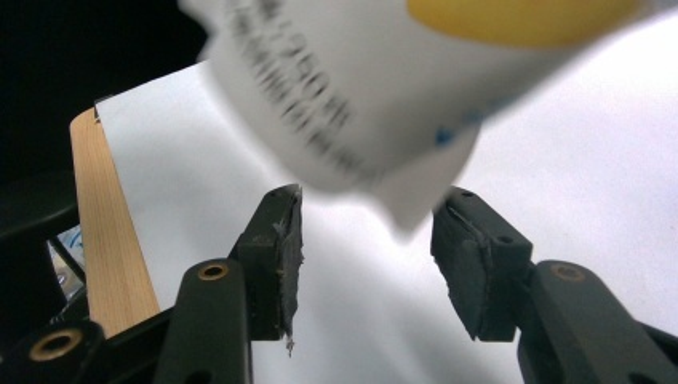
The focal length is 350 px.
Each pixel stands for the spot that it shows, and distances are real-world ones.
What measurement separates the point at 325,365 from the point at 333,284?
0.115 feet

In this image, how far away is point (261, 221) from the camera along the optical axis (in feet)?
0.27

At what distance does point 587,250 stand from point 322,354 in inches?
4.77

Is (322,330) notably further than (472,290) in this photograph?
Yes

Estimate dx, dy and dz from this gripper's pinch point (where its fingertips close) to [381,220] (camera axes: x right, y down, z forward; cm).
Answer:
(1.3, 0.8, 6.7)

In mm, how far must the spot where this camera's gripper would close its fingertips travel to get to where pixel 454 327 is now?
64

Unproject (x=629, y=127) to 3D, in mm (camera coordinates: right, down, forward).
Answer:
(165, -36, 195)

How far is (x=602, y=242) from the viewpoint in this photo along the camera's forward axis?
15.0cm

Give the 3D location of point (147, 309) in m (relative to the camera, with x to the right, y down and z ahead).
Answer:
(-0.103, 0.064, 0.186)

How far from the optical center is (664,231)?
149mm

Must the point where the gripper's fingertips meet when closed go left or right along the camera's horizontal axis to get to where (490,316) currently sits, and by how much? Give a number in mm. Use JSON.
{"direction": "right", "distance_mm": 23}

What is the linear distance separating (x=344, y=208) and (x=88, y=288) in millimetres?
161

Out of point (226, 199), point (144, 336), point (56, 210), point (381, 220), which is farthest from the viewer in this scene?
point (56, 210)

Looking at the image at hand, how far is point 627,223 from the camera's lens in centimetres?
15.5

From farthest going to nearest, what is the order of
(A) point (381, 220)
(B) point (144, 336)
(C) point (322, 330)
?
(A) point (381, 220) → (C) point (322, 330) → (B) point (144, 336)

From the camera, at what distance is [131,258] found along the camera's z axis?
21.3 centimetres

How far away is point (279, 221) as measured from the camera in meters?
0.08

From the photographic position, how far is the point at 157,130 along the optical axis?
0.919ft

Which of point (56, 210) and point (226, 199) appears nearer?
point (226, 199)

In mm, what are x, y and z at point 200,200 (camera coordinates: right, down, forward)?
(-84, 6, 211)

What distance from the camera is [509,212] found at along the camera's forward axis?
0.557ft

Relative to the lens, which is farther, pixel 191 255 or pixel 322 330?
pixel 191 255

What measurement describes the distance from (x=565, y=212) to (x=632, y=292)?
0.04 metres

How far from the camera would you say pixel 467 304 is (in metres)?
0.08

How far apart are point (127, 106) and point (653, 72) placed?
0.41m

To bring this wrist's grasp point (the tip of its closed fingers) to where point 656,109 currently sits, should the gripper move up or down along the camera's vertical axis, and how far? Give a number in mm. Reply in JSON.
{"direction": "up", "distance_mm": 54}

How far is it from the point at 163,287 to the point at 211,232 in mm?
36
